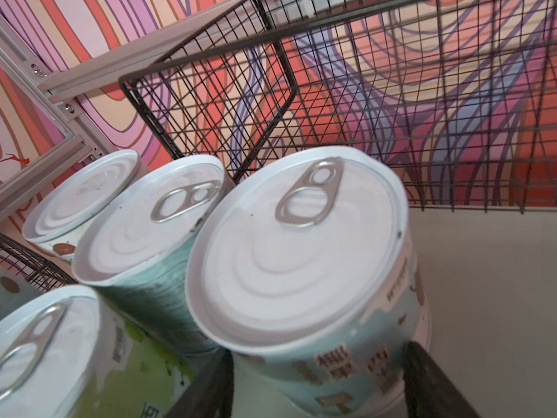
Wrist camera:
Query: Which one is farther, camera-wise: point 18,58 or the blue-labelled can near 296,257?
Result: point 18,58
Query: Is the distance from the camera to point 64,76 greater than the distance to point 108,343? Write 1 for yes and 0 for no.
Result: 1
Query: What distance separates point 190,27 from the camera in mm?
Result: 298 mm
Query: Guess how far point 414,101 is from the lens. (Unit: mm)
Result: 287 mm
Query: Does point 265,237 lie farther from the camera than point 261,110? Write 1 for yes and 0 for no.
Result: 0
Query: Distance, point 414,101 to the blue-labelled can near 296,257 in mm?
Result: 267 mm
Query: What's the as-the-crow-flies distance from point 64,76 to point 261,110 in mm?
Result: 289 mm
